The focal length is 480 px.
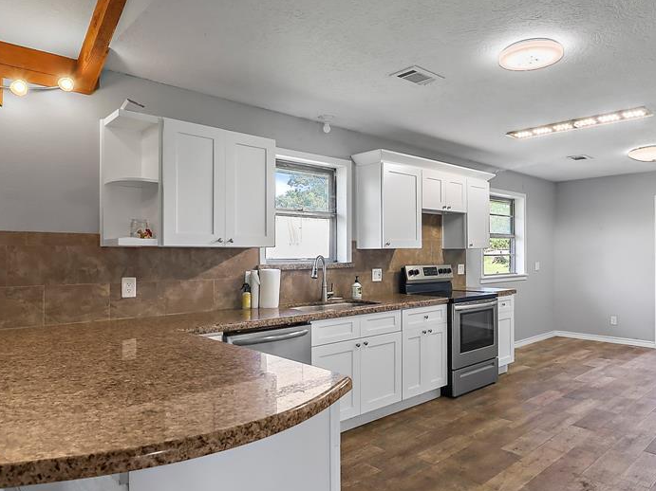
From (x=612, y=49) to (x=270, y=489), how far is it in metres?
2.77

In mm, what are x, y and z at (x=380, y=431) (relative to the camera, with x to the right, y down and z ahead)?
(383, 1348, 3398)

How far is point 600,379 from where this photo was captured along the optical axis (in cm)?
457

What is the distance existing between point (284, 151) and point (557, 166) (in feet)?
12.8

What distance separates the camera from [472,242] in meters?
5.06

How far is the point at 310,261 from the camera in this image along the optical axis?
402 cm

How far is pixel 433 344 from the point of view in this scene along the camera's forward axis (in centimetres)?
402

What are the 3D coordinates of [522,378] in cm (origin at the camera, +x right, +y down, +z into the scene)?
(198, 135, 466)

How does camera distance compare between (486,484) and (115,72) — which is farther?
(115,72)

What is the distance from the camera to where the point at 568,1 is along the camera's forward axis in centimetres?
209

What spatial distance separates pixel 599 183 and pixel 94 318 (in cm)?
664

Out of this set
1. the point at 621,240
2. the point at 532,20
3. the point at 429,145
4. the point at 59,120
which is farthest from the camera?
the point at 621,240

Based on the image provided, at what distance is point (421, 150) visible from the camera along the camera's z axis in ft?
16.5

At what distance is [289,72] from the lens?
303cm

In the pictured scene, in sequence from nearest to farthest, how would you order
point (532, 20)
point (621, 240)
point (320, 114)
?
point (532, 20)
point (320, 114)
point (621, 240)

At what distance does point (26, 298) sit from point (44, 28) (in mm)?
1387

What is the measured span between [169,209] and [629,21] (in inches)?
104

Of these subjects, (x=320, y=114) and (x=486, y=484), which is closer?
(x=486, y=484)

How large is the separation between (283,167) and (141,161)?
1.16 meters

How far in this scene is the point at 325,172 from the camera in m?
4.26

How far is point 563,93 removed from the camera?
10.7 ft

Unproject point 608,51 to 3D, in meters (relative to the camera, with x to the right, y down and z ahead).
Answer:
(1.57, -1.09, 2.58)
